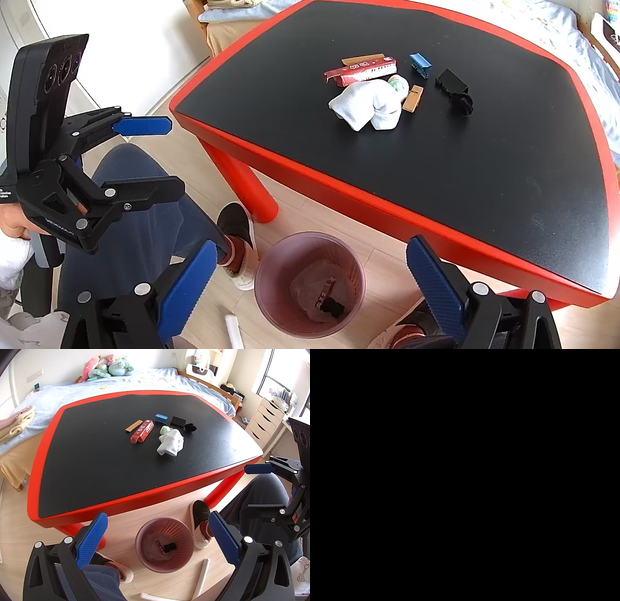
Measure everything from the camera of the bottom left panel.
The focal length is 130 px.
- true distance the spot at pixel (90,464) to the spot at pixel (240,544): 25 cm
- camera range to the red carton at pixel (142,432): 27 cm
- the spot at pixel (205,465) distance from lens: 25 cm
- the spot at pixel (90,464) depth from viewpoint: 22 cm
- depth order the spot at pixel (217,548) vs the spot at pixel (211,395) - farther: The spot at pixel (211,395)
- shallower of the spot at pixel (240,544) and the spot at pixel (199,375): The spot at pixel (240,544)
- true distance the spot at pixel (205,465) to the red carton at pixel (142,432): 16 cm
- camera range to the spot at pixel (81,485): 19 cm
